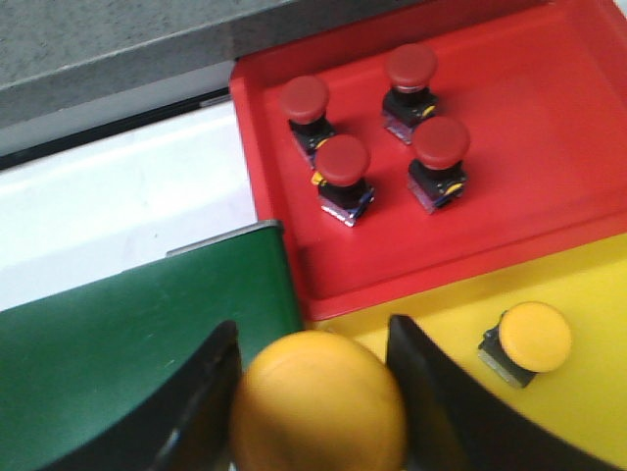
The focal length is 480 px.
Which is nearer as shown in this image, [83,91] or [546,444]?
[546,444]

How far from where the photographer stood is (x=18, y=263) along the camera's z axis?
42.4 cm

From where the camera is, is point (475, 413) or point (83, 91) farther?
point (83, 91)

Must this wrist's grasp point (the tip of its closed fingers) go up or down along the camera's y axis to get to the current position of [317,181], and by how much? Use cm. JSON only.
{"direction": "up", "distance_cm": 6.5}

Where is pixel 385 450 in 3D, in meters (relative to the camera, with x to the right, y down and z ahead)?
(0.013, 0.042, 0.089)

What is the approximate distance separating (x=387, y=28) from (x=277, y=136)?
134mm

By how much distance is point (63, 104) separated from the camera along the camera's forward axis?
40.6 centimetres

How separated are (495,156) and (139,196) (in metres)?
0.307

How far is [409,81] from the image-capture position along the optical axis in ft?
1.143

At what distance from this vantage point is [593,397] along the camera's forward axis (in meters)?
0.311

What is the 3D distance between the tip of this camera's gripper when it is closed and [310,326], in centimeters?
21.6

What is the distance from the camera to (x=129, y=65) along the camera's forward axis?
0.386 meters

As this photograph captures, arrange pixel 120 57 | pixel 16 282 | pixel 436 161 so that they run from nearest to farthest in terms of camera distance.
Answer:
1. pixel 436 161
2. pixel 120 57
3. pixel 16 282

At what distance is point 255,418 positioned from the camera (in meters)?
0.092

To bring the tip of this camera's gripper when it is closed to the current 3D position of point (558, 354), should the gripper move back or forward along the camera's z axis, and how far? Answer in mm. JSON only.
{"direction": "forward", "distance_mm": 145}

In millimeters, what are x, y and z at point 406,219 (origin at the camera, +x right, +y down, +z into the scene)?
(70, -5, 379)

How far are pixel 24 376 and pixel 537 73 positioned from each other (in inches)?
17.78

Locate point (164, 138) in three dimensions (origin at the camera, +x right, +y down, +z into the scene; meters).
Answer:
(-0.144, -0.081, 0.452)

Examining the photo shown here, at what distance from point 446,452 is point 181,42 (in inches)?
14.76

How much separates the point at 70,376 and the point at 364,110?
305mm

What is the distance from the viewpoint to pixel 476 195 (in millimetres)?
378

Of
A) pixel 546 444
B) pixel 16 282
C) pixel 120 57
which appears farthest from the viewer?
pixel 16 282

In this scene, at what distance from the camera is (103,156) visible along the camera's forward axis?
0.455 meters

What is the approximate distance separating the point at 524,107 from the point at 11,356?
425 mm

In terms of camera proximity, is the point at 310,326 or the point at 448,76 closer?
the point at 310,326

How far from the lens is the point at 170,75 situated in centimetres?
40.5

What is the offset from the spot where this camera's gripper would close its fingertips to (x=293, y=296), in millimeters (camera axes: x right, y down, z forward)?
(-16, 13, 186)
